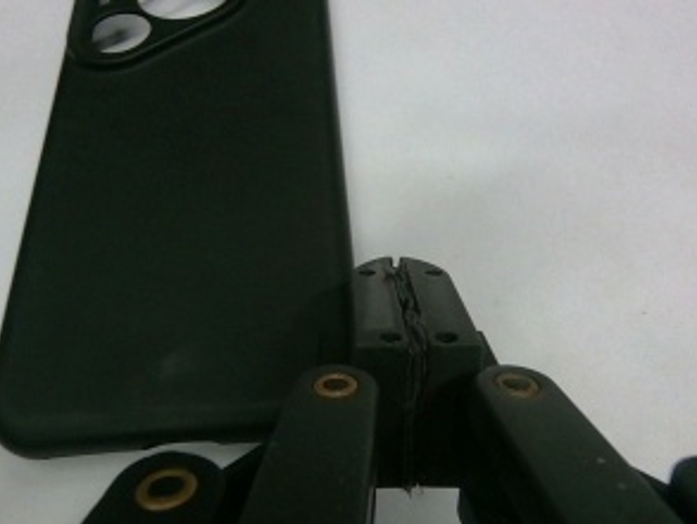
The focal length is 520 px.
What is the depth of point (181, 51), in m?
0.15
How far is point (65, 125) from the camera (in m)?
0.14
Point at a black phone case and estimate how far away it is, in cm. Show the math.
Position in the image: (177, 303)
Edges: (24, 228), (348, 228)
Size in pixels = 348 - 24 = 324 px
True size ≈ 7.7 cm
Distance = focal length × true size / size in pixels = 520 × 7.7 / 324 = 12.4 cm
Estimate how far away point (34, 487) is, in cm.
10.6
